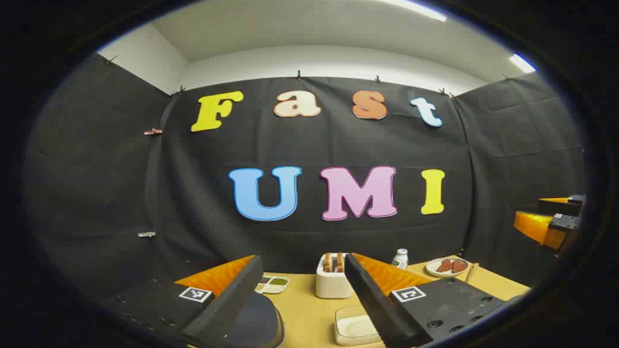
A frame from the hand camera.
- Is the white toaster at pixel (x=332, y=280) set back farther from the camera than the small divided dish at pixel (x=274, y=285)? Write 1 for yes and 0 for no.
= 0
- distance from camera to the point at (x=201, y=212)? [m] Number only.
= 0.801
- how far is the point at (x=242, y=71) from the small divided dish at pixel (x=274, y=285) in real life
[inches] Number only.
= 51.8
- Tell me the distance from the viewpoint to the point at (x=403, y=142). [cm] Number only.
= 87.2
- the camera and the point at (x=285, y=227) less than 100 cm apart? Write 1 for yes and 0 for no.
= 1
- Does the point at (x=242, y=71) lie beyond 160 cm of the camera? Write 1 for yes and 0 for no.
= 0
